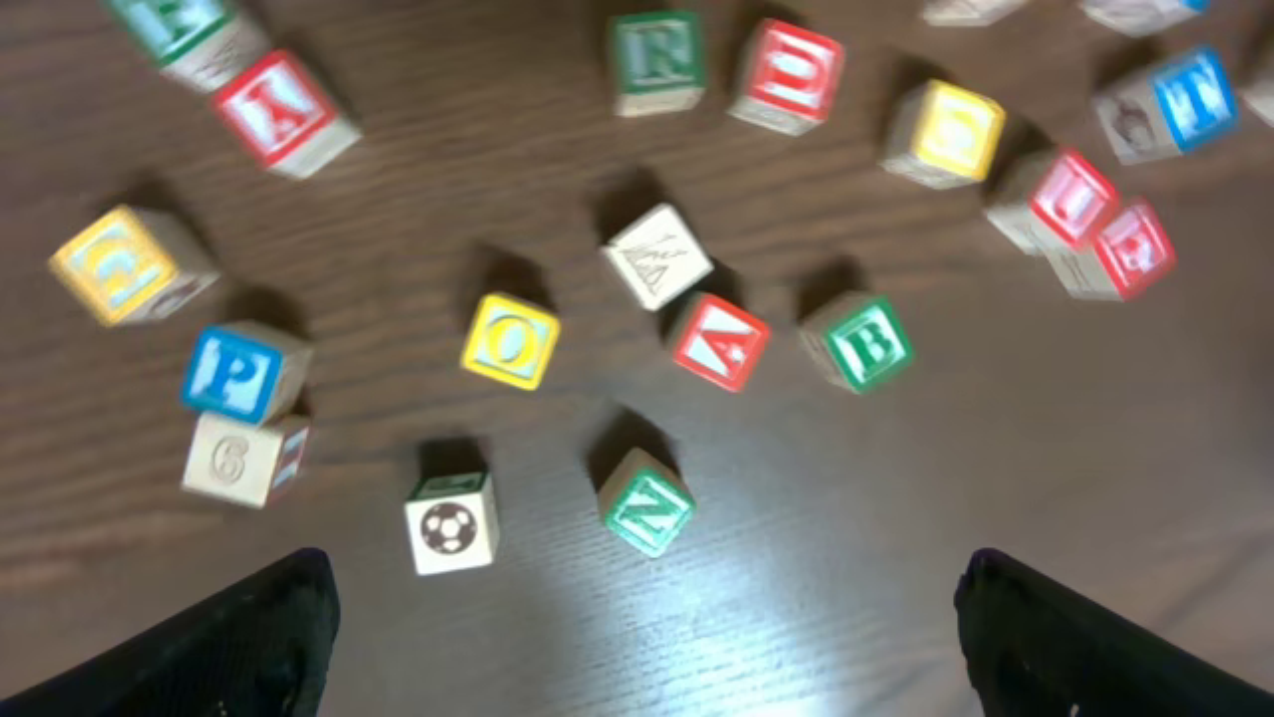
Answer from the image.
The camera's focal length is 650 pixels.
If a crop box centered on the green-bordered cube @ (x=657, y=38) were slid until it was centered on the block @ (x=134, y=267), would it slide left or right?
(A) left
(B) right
A
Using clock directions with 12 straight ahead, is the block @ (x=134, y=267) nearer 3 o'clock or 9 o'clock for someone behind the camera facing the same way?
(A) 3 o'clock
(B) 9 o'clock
B
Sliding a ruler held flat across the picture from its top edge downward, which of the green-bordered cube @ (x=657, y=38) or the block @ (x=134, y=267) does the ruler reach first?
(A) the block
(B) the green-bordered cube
B
